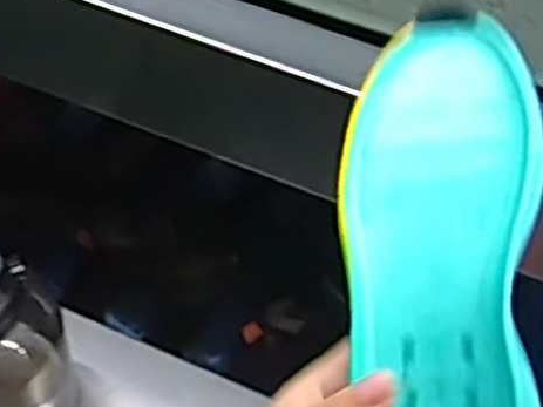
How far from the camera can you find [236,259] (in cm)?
90.8

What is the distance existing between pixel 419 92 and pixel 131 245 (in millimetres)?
537

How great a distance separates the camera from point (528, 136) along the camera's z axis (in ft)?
1.309

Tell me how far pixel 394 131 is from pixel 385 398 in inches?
5.00

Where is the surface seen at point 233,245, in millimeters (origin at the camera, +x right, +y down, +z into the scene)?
(-37, 42, 900)

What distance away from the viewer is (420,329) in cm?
39.4

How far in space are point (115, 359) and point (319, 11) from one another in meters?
0.439

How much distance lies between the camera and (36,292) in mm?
751

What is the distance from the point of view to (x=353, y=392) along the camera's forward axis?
36.4cm

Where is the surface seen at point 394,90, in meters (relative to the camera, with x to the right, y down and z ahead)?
(0.057, -0.052, 0.425)

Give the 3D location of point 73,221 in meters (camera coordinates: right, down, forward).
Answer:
(-0.198, 0.018, 0.902)

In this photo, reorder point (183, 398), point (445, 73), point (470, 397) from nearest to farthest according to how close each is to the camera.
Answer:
point (470, 397)
point (445, 73)
point (183, 398)

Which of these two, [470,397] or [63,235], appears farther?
[63,235]

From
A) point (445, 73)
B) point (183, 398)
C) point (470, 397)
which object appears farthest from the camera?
point (183, 398)

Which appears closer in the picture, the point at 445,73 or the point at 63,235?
the point at 445,73

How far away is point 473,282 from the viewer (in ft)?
1.285

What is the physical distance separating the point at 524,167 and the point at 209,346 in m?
0.580

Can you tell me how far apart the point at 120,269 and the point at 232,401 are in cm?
17.9

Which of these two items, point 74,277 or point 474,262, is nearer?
point 474,262

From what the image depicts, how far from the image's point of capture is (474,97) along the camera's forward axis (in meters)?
0.411

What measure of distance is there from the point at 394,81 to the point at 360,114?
2.2cm

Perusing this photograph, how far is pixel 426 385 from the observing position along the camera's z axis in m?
0.386

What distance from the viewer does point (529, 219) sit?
1.288ft
